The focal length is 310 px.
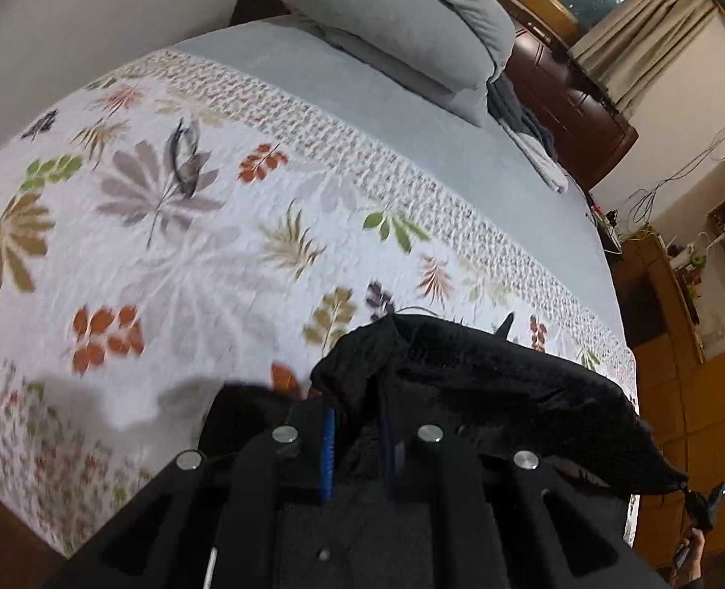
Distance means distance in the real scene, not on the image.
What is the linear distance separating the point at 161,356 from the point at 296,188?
11.47 inches

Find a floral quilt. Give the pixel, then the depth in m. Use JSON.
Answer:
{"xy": [176, 250], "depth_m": 0.287}

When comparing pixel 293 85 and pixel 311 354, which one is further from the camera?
pixel 293 85

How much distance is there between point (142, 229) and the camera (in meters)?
0.273

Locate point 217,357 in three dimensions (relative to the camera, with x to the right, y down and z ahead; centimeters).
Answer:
(-13.4, 5.8, 26.4)

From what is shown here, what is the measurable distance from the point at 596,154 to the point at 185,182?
2115 mm

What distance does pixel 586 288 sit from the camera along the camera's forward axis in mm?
828

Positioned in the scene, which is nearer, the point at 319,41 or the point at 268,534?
the point at 268,534

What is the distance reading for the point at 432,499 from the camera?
60mm

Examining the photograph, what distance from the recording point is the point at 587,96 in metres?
1.188

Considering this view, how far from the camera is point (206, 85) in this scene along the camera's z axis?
0.421 metres

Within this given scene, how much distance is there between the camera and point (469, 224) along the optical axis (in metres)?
0.629

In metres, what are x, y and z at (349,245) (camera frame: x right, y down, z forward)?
(-0.018, -0.067, 0.426)

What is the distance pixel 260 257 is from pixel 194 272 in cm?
8.2

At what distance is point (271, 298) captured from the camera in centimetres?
32.7

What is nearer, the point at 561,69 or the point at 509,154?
the point at 509,154

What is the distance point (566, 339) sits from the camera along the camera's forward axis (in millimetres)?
625

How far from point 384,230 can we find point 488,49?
0.788m
